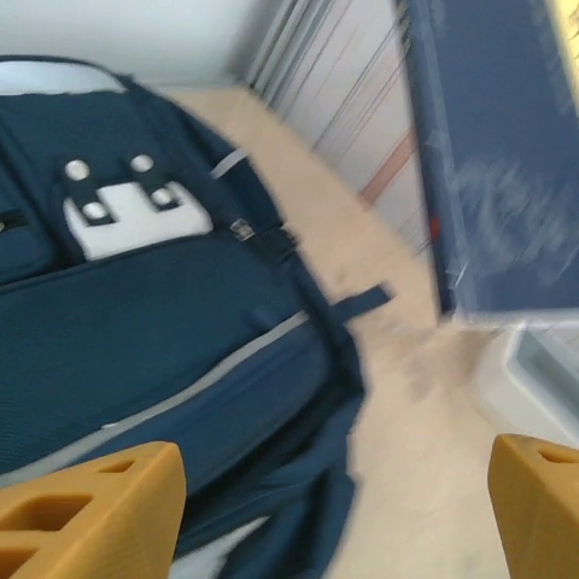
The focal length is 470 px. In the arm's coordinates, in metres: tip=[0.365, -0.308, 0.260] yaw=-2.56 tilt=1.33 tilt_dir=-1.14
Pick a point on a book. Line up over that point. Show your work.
Book: at (526, 157)
Where the gripper would land: below the image
Gap right in the image ≈ 0.065 m
Gap up in the image ≈ 0.126 m
Image right, in the arm's axes = (cos(yaw), sin(yaw)) = (cos(-2.56), sin(-2.56)) = (-0.836, -0.549)
Image up, in the arm's axes = (-sin(yaw), cos(yaw)) = (0.549, -0.836)
Move = gap right × image right + gap up × image up = 0.065 × (-0.836, -0.549) + 0.126 × (0.549, -0.836) = (0.015, -0.141) m
New position = tip + move = (0.365, -0.308) + (0.015, -0.141) = (0.380, -0.449) m
Distance to move = √(0.015² + (-0.141)²) = 0.142 m
Lined up to begin with (within 0.02 m)? 0.142 ≥ 0.02, so no
